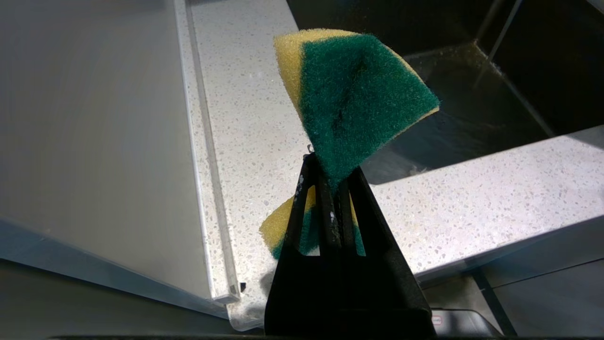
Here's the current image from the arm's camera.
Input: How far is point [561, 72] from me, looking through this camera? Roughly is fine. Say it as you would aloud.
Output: twenty-three inches
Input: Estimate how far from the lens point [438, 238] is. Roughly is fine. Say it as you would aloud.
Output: thirteen inches
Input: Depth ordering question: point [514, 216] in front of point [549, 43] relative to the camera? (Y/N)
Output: Y
